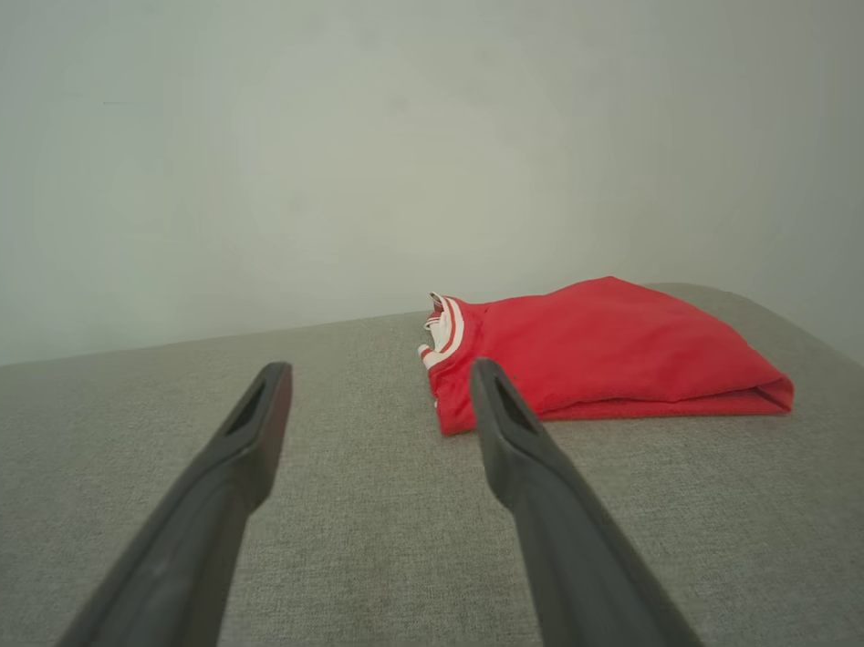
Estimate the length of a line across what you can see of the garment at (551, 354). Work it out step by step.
Physical size ≈ 19.9 cm
Endpoints: (423, 362), (744, 342)
Size in pixels = √((744 - 423)² + (362 - 342)²) = 322 px
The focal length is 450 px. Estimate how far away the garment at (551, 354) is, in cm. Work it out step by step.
Distance = focal length × physical size / size in pixels = 450 × 19.9 / 322 = 27.8 cm
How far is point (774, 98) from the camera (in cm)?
47.6
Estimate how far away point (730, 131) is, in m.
0.493
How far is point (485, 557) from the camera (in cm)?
19.6
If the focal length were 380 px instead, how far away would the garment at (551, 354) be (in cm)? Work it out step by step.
Distance = focal length × physical size / size in pixels = 380 × 19.9 / 322 = 23.5 cm
